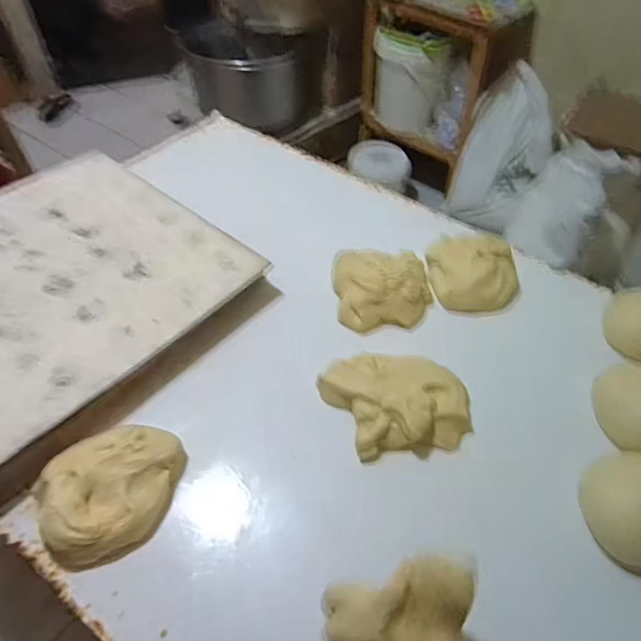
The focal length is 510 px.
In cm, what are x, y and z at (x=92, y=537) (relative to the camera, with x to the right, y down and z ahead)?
(-29.7, 28.5, 73.9)

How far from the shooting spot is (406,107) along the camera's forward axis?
2320 mm

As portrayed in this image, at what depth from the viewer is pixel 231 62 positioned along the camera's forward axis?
228.4 centimetres

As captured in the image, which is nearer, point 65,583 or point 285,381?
point 65,583

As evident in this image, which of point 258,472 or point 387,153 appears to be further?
point 387,153

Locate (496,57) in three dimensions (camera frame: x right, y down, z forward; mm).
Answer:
(790, -1184, 2121)

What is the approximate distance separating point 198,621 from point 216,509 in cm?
13.7

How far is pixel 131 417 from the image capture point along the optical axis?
865 millimetres

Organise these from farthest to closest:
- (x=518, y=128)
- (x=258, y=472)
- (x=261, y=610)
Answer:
(x=518, y=128), (x=258, y=472), (x=261, y=610)

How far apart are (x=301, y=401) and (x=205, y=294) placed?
0.27m

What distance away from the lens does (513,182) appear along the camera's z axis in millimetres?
2178

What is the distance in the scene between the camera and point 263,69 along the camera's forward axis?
2306 mm

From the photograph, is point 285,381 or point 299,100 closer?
point 285,381

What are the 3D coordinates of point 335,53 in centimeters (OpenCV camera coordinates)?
(8.0, -131.2, 240.0)

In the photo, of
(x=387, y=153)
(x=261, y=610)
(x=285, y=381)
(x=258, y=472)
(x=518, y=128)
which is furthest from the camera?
(x=387, y=153)

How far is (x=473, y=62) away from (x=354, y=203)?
120.1 cm

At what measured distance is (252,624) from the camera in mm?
705

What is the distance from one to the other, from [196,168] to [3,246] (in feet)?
1.60

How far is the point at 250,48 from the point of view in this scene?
221.7 centimetres

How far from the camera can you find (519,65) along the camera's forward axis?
2.04 meters

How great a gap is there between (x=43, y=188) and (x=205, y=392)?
0.64 metres

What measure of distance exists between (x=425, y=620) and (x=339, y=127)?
2450 millimetres

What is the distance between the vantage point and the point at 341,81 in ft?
8.34
